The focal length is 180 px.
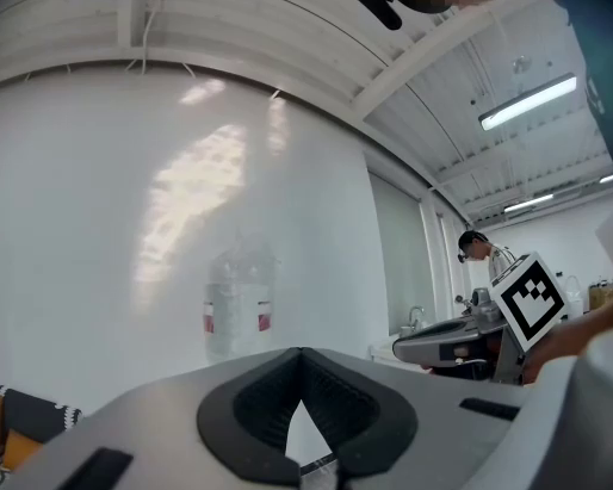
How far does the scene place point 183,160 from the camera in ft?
2.545

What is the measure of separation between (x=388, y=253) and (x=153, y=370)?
190.5 centimetres

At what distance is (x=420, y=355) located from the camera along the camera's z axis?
0.548 feet

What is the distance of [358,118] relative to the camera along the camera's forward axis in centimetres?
148.8

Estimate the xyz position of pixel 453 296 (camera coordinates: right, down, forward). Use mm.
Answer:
(2341, 766, 2344)

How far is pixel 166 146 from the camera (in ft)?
2.438

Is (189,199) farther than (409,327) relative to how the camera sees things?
No

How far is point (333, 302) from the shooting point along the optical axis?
3.334 ft

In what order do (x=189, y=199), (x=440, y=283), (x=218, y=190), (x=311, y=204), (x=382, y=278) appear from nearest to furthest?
(x=189, y=199), (x=218, y=190), (x=311, y=204), (x=382, y=278), (x=440, y=283)

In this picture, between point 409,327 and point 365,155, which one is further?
point 365,155

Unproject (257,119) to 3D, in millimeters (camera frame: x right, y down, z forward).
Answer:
(-332, -879, 1101)

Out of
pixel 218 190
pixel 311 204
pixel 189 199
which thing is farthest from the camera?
pixel 311 204

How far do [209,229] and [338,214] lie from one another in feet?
2.698

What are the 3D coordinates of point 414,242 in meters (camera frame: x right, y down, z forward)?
(1.358, -0.046, 2.095)

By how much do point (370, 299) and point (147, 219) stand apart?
136.5 cm

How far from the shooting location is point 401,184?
7.408 feet

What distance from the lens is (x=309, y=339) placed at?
0.875 meters

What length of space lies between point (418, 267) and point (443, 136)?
5.381 feet

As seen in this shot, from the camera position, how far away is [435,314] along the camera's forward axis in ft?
6.685

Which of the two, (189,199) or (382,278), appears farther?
(382,278)

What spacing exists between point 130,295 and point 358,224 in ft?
4.568

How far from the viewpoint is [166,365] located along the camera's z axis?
513 millimetres

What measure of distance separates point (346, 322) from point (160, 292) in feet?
3.258
